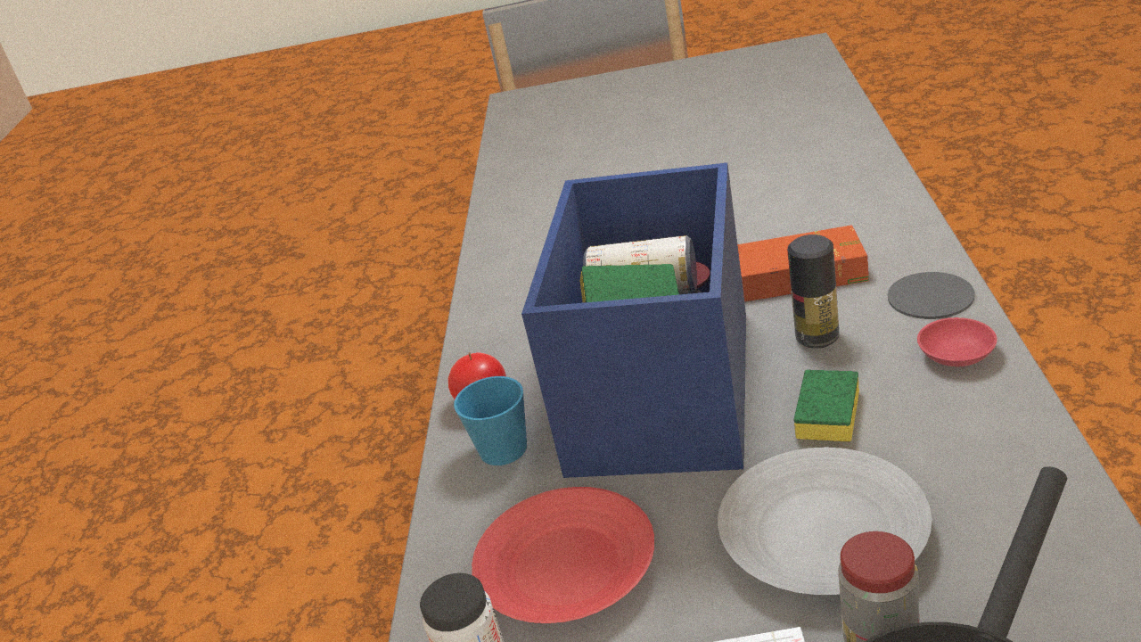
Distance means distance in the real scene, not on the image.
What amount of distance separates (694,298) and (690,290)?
0.161 m

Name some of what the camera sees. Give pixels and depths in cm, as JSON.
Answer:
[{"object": "plate", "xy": [816, 514], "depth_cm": 106.9}, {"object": "jar", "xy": [877, 585], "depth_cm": 86.0}]

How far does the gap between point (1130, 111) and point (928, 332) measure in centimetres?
235.9

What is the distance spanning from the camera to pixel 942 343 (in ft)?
4.138

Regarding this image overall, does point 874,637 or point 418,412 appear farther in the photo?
point 418,412

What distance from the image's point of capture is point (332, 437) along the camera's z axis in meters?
2.556

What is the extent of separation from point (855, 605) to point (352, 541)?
1529 millimetres

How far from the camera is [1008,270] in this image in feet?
8.541

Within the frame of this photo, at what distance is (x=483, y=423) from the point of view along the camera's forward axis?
1.188m

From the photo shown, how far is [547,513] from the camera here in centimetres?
113.2

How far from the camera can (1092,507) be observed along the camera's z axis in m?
1.014

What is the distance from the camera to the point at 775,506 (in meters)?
1.089

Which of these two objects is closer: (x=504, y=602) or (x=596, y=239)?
(x=504, y=602)

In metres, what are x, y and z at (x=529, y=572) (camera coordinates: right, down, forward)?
(-0.041, 0.253, 1.077)

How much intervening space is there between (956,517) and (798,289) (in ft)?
1.119

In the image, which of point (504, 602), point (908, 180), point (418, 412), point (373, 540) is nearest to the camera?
point (504, 602)

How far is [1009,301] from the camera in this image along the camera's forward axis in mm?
2496

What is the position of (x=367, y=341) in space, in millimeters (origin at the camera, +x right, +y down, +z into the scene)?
(-548, 57, 2895)
